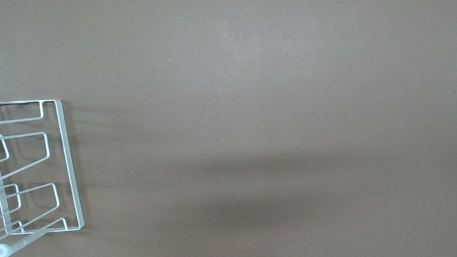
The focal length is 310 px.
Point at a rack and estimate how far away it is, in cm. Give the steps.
Pixel: (40, 170)
Edge pixels: (42, 100), (42, 235)
Size in pixels = 235 - 100 = 135 px
True size: about 23.4 cm
Distance from the camera = focal length * true size / size in pixels = 310 * 23.4 / 135 = 53.7 cm
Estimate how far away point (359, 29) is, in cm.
47.8
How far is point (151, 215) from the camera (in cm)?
54.2
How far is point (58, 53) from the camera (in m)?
0.49
